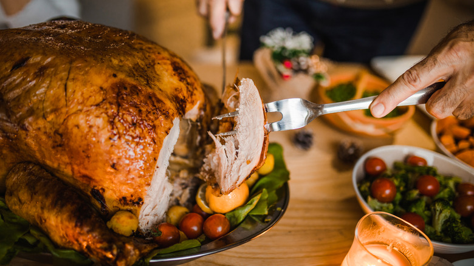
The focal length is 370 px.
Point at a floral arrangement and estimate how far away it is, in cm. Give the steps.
Position in the image: (293, 53)
Edge pixels: (267, 34), (326, 77)
Size in the image = √((326 - 267)² + (77 - 34)²) = 73 px
Physical size ≈ 11.8 cm
Depth = focal length × physical size / size in the image = 370 × 11.8 / 73 = 59.8 cm
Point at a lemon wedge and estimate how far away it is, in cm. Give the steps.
Position in the image: (203, 199)
Edge pixels: (200, 186), (206, 212)
Size in the image = √((206 - 200)² + (212 - 186)²) = 27 px
Physical size ≈ 2.9 cm
Depth = focal length × physical size / size in the image = 370 × 2.9 / 27 = 39.7 cm
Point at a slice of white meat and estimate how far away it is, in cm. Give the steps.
Position in the image: (240, 144)
Edge pixels: (224, 194), (251, 79)
Size in the image = √((251 - 224)² + (194 - 79)²) = 118 px
Physical size ≈ 10.9 cm
Depth = focal length × physical size / size in the image = 370 × 10.9 / 118 = 34.2 cm
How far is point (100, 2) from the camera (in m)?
0.808
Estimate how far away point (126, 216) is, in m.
0.325
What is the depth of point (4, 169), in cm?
34.9
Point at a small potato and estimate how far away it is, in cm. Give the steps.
Position in the image: (123, 223)
Edge pixels: (107, 221), (137, 224)
Size in the image = √((137 - 107)² + (224 - 221)²) = 30 px
Physical size ≈ 2.6 cm
Depth = focal length × physical size / size in the image = 370 × 2.6 / 30 = 32.1 cm
